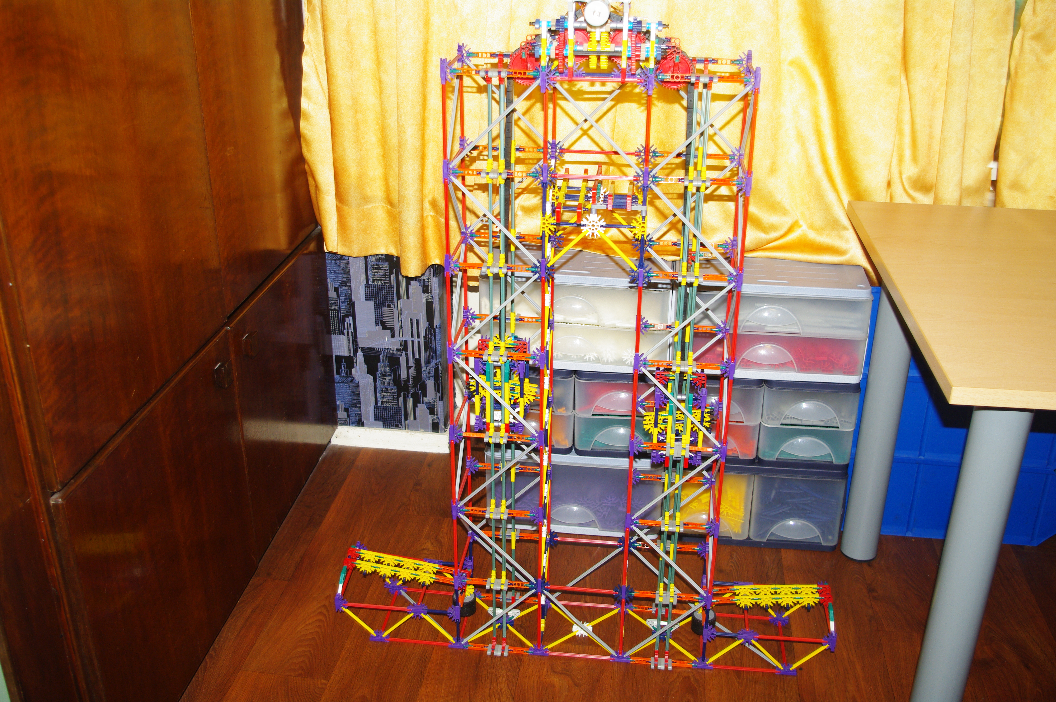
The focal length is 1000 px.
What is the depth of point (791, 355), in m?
2.084
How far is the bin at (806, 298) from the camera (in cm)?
209.0
